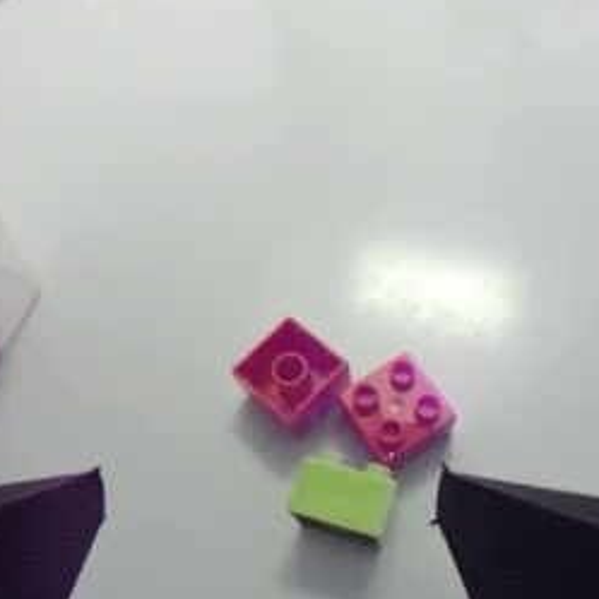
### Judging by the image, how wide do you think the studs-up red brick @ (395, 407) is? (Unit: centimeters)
About 3.2 cm, judging by the image.

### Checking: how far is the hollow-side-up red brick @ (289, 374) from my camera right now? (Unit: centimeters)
Somewhere near 20.9 cm.

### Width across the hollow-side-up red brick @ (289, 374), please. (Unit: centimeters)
About 3.7 cm across.

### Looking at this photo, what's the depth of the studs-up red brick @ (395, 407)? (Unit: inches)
It's about 7.5 in away.

